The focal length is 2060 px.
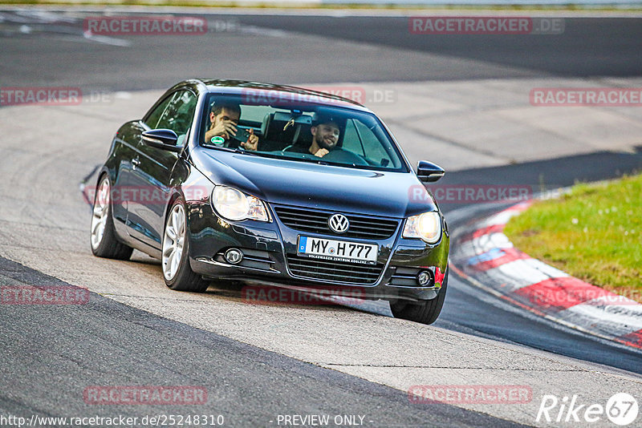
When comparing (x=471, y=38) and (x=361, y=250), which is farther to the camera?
(x=471, y=38)

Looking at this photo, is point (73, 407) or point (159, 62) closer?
point (73, 407)

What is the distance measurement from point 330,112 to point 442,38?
150ft

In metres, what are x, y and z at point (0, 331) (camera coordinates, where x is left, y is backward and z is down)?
(1.80, -11.53, 0.66)

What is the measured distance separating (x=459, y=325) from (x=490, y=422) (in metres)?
6.36

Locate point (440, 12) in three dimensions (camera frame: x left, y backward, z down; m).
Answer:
(-4.30, -73.62, -7.23)

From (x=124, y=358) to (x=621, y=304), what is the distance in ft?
26.4

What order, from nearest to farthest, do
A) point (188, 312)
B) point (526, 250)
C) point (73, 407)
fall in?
point (73, 407), point (188, 312), point (526, 250)

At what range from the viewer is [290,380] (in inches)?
423

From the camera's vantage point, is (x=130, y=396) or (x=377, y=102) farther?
(x=377, y=102)

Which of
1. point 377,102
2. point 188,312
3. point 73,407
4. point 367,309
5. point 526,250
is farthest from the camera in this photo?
point 377,102

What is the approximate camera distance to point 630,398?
459 inches

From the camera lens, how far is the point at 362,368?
11.6 meters

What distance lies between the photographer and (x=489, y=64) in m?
53.3

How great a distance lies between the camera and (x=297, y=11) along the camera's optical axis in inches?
2800

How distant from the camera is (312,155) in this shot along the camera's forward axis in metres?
16.1

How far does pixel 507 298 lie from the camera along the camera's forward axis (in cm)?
1962

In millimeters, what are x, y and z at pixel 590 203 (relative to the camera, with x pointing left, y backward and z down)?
(-3475, -26531, -140)

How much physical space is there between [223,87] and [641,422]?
7413 mm

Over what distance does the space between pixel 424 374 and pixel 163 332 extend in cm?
159

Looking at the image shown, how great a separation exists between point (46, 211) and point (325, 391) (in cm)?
1233

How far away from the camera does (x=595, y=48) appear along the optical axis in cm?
6112

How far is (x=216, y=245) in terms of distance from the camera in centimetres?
1415
